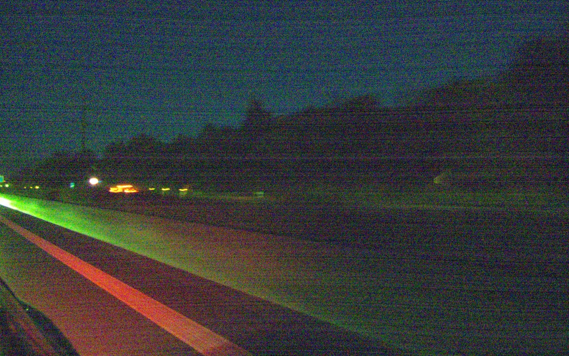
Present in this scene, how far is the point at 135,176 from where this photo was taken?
208ft

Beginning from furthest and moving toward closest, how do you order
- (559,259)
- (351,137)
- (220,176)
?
1. (220,176)
2. (351,137)
3. (559,259)

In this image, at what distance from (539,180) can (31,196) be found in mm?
31235

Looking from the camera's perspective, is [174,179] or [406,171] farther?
[174,179]

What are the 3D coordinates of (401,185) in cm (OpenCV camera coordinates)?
(1030, 72, 2508)

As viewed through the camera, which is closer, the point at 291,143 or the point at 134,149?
the point at 291,143

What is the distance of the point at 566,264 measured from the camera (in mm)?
2282

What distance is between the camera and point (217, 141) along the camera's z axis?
2091 inches

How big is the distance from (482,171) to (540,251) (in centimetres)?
2037

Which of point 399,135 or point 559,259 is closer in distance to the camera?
point 559,259

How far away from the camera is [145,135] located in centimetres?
7198

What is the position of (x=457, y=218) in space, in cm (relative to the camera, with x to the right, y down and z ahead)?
(196, 45, 326)

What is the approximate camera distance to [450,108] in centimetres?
2835

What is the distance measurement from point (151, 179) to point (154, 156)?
25.1 feet

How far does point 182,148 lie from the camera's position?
62.3 meters

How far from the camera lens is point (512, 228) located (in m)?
2.75

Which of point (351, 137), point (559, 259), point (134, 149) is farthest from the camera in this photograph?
point (134, 149)

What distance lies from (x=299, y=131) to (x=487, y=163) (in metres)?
21.9

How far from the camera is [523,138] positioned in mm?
21584

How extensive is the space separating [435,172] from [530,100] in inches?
317

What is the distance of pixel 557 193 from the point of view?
1858 cm

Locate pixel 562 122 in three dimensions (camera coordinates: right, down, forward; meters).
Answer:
(18.17, -3.39, 19.02)

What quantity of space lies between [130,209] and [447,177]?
24.0 metres
